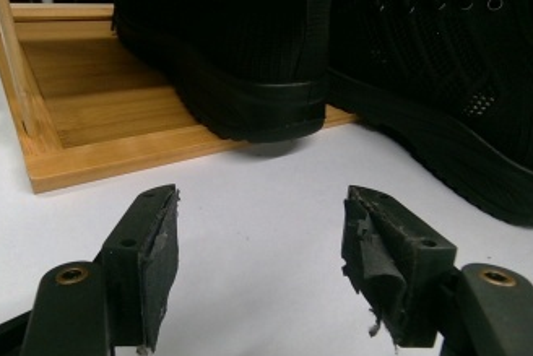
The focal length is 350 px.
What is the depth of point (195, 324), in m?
0.149
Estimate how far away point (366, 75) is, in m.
0.274
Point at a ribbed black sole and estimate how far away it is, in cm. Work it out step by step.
Position in the image: (530, 199)
Edges: (435, 172), (461, 123)
Apparent span = sqrt((461 - 435)^2 + (172 - 123)^2) = 55 px
Real span: about 3.7 cm
Depth = focal length * real span / apparent span = 350 * 3.7 / 55 = 23.5 cm
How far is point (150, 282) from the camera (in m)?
0.075
